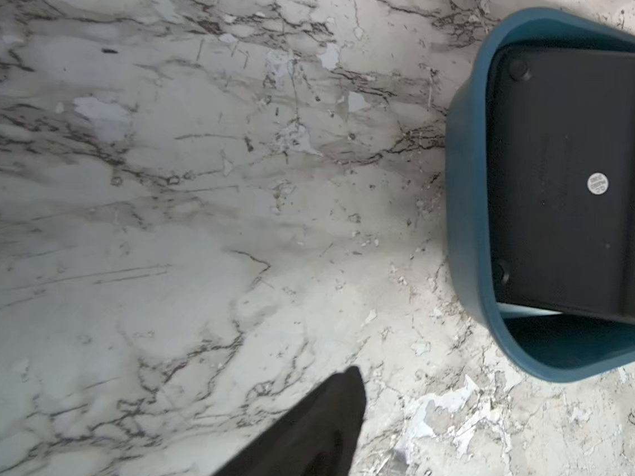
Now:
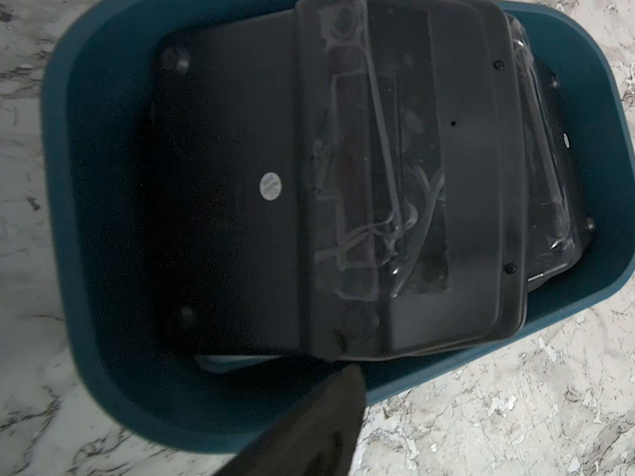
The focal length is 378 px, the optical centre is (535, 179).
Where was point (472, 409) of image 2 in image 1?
[557, 414]
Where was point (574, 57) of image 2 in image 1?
out of view
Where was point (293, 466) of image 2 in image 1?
on the gripper
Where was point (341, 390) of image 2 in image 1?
on the gripper
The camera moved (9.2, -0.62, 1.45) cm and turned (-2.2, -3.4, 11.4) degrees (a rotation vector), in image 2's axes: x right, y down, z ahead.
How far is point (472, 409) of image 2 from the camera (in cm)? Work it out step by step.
In image 1: (557, 414)
Lens distortion: small, but non-square pixels can throw off triangulation
Estimated depth ≈ 22.6 cm
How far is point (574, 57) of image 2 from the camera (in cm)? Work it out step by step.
In image 1: out of view, so can't triangulate
Estimated depth ≈ 25.6 cm
